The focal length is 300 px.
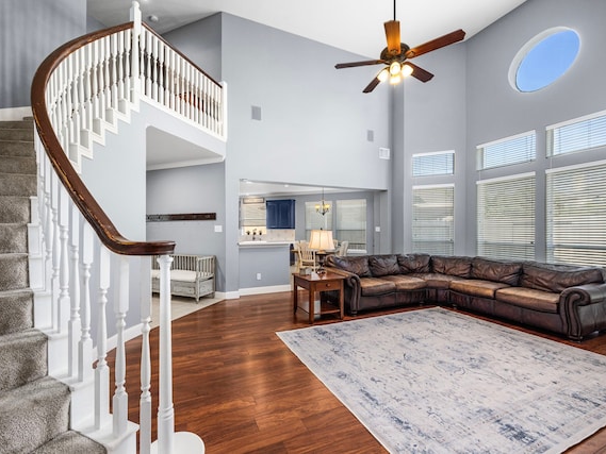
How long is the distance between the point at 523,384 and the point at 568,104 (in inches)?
173

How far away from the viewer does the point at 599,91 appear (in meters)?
4.31

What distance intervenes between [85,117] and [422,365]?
12.8 feet

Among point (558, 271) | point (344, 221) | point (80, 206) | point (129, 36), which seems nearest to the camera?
point (80, 206)

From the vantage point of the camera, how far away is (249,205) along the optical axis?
10.2 m

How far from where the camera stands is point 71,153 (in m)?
2.51

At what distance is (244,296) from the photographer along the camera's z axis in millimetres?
5485

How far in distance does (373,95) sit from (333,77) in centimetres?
98

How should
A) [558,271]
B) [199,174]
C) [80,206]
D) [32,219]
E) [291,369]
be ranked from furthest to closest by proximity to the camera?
[199,174]
[558,271]
[291,369]
[32,219]
[80,206]

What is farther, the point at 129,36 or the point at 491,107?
the point at 491,107

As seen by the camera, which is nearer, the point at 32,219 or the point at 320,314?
the point at 32,219

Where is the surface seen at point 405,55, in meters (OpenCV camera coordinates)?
(1.08, -1.83, 3.21)

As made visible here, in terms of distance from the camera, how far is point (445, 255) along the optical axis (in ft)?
20.2

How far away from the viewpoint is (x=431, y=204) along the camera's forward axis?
6.42m

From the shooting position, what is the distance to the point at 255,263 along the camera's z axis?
18.7 ft

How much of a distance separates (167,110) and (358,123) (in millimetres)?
4042

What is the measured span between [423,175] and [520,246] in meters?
2.20

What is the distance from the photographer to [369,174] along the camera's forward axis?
260 inches

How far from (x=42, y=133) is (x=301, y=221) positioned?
28.3 ft

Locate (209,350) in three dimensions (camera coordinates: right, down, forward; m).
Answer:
(-0.98, 1.29, 3.06)

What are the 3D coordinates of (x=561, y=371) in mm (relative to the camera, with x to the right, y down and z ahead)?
(2299, 1290, 2738)

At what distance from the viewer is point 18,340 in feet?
4.12
